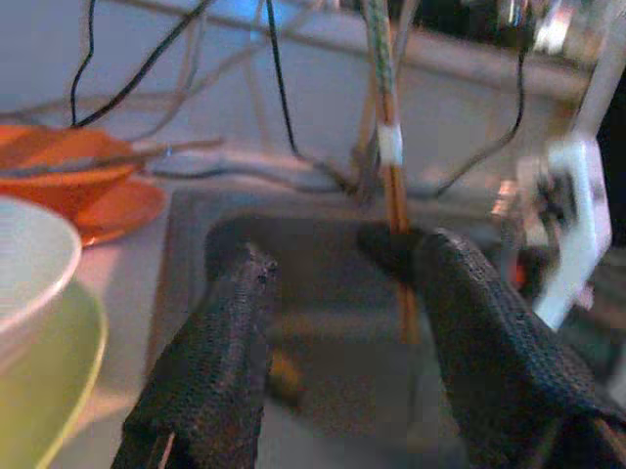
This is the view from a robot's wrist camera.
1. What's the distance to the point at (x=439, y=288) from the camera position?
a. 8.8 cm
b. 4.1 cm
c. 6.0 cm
a. 8.8 cm
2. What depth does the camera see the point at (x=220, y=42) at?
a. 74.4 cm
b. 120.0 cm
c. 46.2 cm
c. 46.2 cm
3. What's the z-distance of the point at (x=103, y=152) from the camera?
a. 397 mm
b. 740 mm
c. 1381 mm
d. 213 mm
a. 397 mm
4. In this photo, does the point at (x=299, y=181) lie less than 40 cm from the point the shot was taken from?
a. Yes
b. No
b. No
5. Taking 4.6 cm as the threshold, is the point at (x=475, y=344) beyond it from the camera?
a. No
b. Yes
b. Yes
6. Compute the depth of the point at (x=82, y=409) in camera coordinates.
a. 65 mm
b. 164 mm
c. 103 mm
b. 164 mm
